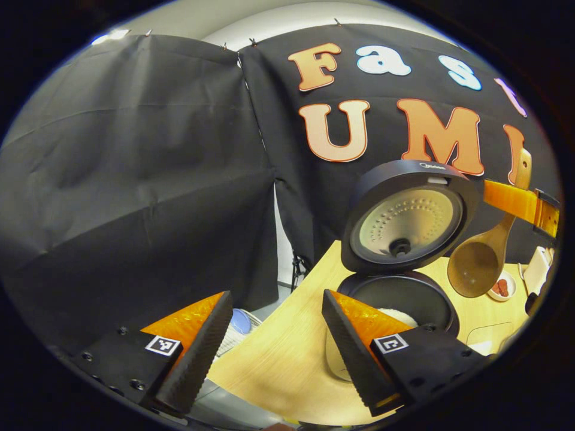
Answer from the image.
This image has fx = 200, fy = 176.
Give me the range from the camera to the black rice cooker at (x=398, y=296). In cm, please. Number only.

34.6

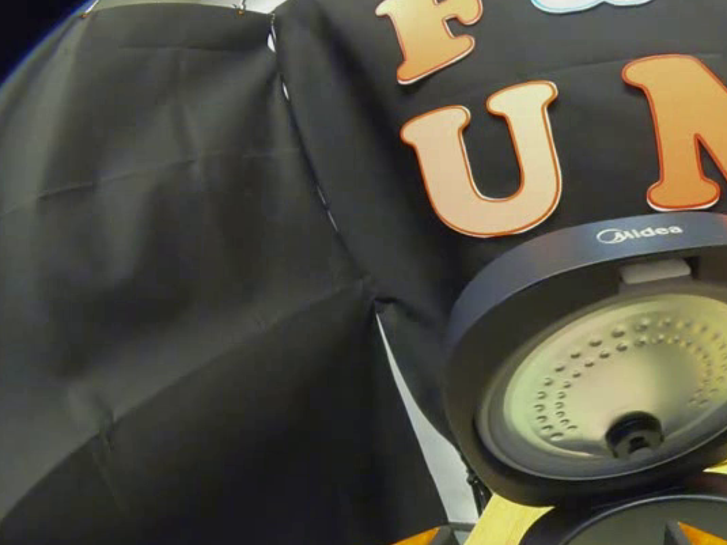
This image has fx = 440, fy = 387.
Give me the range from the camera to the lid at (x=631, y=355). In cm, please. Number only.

20.4

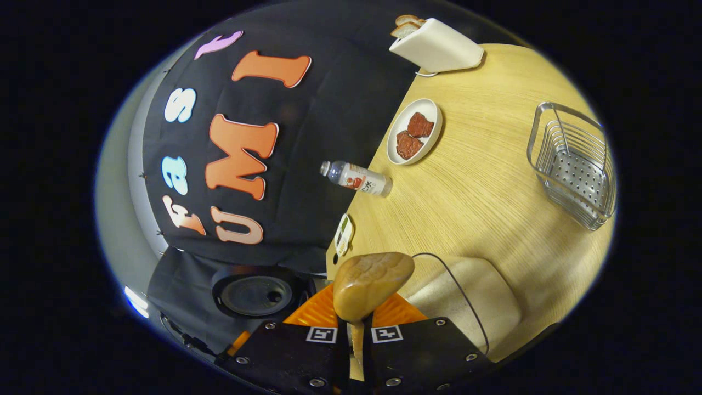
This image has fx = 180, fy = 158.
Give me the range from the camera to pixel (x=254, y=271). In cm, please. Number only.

31.0

